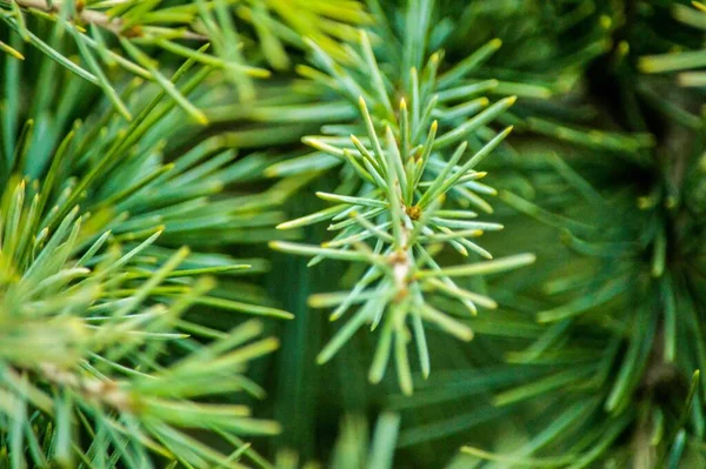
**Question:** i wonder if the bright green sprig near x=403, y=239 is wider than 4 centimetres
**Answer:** yep

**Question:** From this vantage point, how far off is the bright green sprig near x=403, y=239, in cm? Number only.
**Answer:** 21.0

